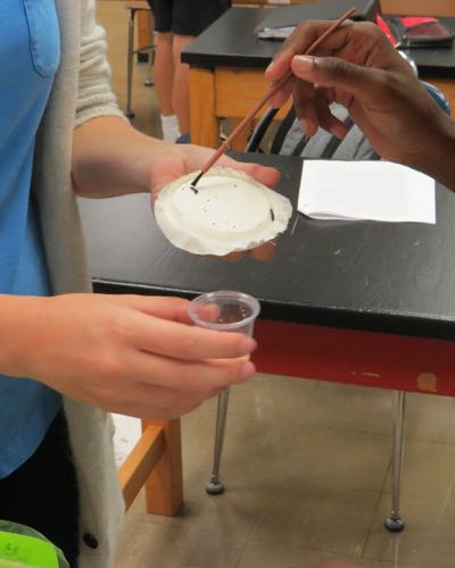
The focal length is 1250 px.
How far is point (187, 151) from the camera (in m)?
1.09
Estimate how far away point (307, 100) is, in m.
1.23
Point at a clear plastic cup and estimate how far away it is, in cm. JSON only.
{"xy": [225, 311], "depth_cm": 96.6}
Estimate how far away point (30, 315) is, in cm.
87.5
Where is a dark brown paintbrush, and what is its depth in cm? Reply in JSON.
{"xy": [265, 100], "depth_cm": 109.3}
